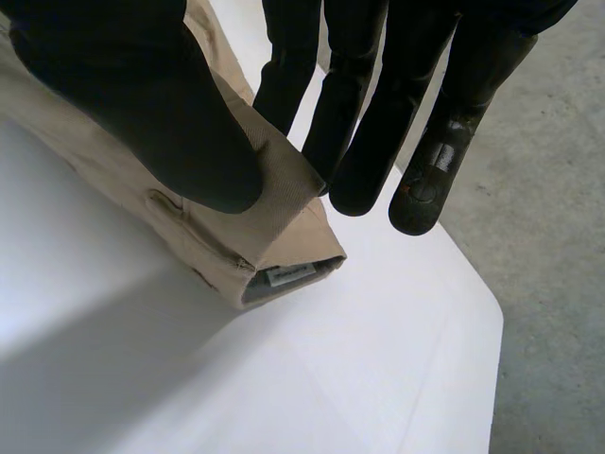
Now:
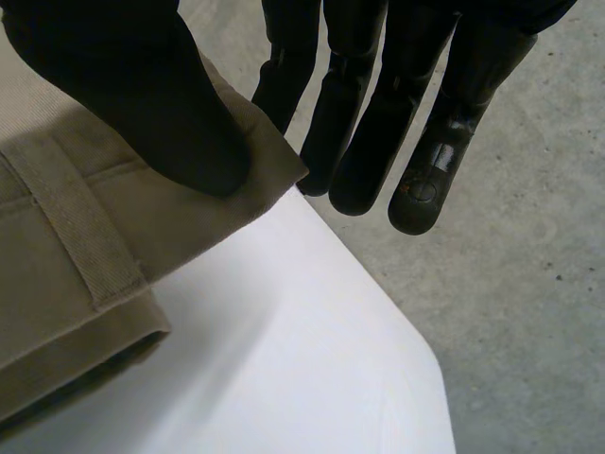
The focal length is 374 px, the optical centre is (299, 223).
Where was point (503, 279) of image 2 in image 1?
[564, 257]
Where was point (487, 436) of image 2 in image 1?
[538, 374]
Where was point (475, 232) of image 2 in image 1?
[544, 219]
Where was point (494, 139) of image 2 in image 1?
[567, 149]
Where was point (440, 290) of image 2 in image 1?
[510, 260]
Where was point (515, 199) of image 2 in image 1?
[581, 196]
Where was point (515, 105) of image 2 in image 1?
[589, 123]
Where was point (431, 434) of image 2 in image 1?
[481, 349]
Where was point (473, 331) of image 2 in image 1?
[534, 294]
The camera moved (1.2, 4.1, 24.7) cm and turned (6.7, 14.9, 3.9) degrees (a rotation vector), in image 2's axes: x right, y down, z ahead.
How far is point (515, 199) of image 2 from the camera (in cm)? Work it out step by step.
Match in image 1: (581, 196)
Lens distortion: small
Without the rotation = (581, 196) rotated by (-6.7, -14.9, -3.9) degrees = (450, 227)
Parallax in x = 450 - 515 = -65 px
Pixels from centre = 450 - 299 = 151 px
Depth = (focal length * move right - pixels from centre * move ahead) / parallax = (374 * 1.2 - 151 * 24.7) / (-65) = (448.8 - 3729.7) / (-65) = -3280.9 / (-65) = 50.5 cm
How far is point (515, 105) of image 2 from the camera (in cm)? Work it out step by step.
Match in image 1: (589, 123)
Lens distortion: small
Without the rotation = (589, 123) rotated by (-6.7, -14.9, -3.9) degrees = (448, 166)
Parallax in x = 448 - 515 = -67 px
Pixels from centre = 448 - 299 = 149 px
Depth = (focal length * move right - pixels from centre * move ahead) / parallax = (374 * 1.2 - 149 * 24.7) / (-67) = (448.8 - 3680.3) / (-67) = -3231.5 / (-67) = 48.2 cm
